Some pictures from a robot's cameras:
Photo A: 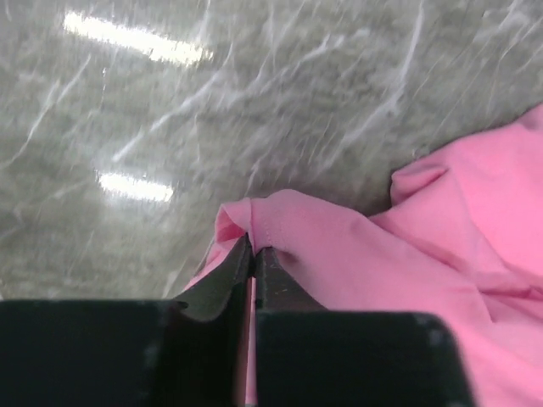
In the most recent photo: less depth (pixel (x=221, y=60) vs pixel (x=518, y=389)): pixel (x=221, y=60)
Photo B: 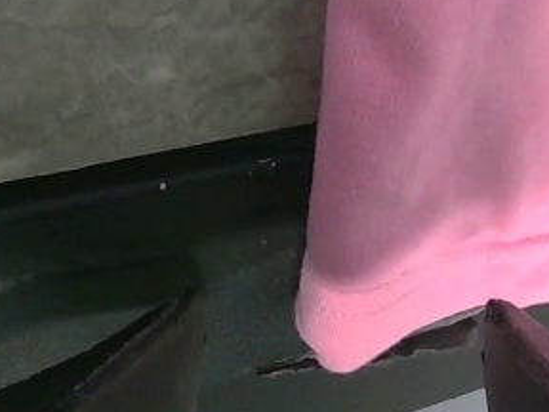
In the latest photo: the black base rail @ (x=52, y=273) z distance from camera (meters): 0.141
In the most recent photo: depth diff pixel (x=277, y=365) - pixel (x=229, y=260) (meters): 0.032
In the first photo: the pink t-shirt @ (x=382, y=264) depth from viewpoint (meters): 0.197
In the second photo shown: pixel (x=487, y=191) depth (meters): 0.151
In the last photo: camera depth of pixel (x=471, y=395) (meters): 0.241
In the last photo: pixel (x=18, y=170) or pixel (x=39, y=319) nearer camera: pixel (x=18, y=170)
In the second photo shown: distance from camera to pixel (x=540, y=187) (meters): 0.158
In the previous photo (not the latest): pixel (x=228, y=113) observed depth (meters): 0.198
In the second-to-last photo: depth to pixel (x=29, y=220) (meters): 0.204
